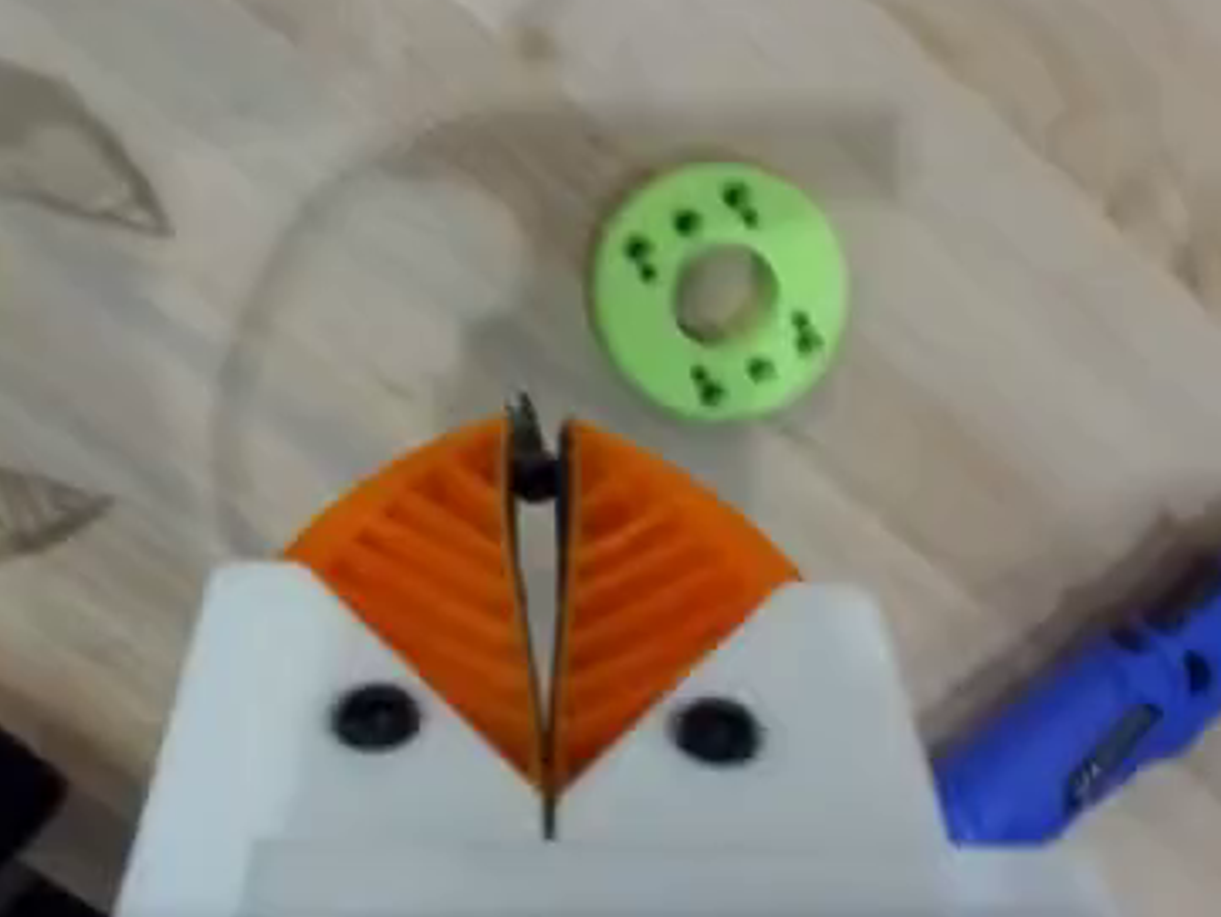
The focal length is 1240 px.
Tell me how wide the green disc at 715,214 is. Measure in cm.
8.9
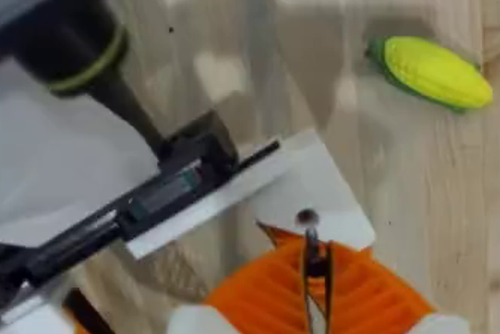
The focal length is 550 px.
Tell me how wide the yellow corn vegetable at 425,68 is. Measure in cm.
3.4
